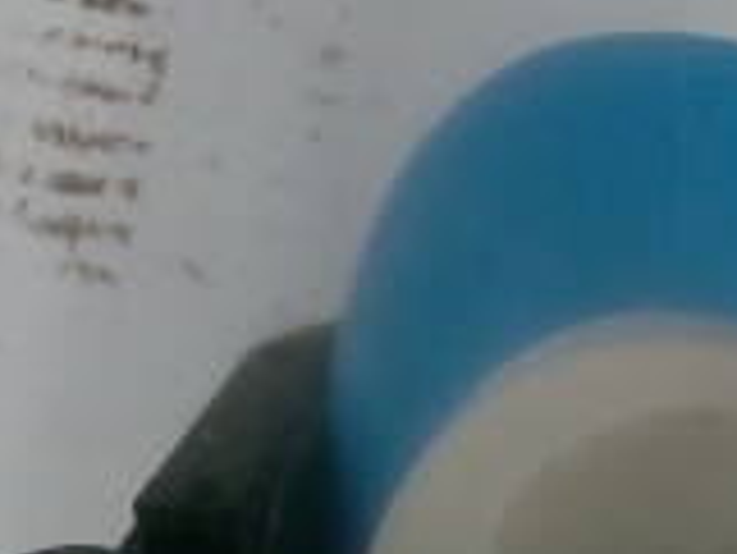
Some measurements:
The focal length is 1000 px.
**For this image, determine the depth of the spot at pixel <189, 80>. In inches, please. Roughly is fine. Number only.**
10

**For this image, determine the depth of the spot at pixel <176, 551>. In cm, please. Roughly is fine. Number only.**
8

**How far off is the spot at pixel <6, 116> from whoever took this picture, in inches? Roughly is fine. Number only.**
10

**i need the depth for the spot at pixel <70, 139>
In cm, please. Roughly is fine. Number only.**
26

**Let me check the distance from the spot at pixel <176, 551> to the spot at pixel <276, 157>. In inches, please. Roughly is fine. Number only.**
7

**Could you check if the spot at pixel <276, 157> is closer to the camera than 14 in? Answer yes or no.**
Yes

